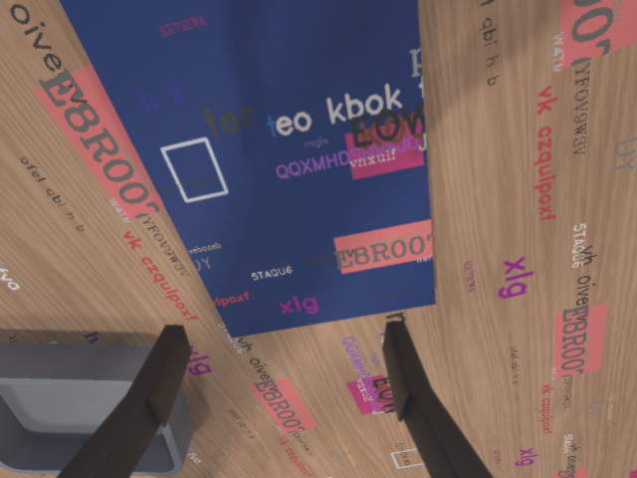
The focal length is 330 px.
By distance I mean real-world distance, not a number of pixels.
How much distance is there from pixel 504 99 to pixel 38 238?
0.29 m

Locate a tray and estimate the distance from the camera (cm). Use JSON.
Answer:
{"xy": [75, 411], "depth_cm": 30.4}

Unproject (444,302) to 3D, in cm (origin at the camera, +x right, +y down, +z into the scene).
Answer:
(9.2, 4.6, 24.2)

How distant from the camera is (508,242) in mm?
216

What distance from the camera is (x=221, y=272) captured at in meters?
0.21

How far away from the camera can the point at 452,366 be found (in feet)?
0.91

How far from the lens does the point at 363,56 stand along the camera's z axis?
152 millimetres

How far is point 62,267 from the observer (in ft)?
0.74

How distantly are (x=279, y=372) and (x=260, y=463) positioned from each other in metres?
0.15

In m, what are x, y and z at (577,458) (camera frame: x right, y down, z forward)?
(0.277, 0.234, 0.354)

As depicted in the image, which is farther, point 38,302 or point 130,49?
point 38,302

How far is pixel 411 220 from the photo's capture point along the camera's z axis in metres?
0.20

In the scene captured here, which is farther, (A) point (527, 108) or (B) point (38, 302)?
(B) point (38, 302)

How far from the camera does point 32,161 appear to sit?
0.19 m

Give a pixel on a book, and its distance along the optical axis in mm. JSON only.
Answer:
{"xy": [279, 146], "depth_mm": 173}

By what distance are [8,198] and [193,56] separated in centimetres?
15.0

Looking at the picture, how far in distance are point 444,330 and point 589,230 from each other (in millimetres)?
116

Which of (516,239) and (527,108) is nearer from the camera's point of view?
(527,108)

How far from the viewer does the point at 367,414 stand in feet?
1.03
